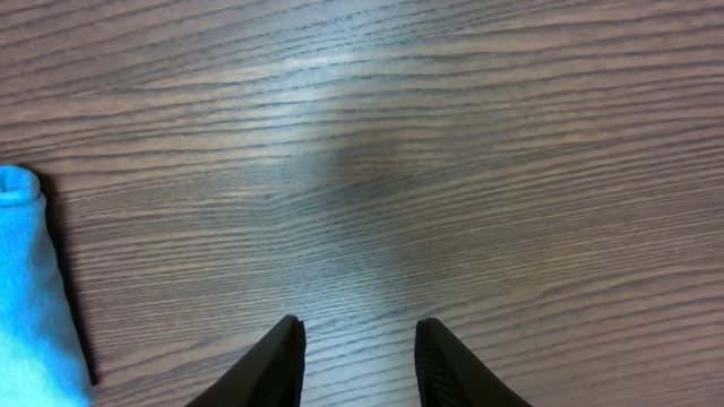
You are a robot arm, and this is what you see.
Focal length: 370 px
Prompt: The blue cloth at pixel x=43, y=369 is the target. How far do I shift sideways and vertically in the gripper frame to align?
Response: 7.4 inches left, 4.3 inches down

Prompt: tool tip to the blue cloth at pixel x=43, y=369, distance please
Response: 9.1 inches

